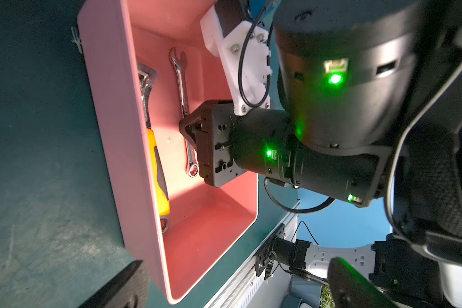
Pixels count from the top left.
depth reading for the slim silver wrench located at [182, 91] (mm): 226
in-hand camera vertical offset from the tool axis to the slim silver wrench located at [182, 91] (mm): up: 44
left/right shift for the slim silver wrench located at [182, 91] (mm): left: 71
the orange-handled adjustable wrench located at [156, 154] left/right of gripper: left
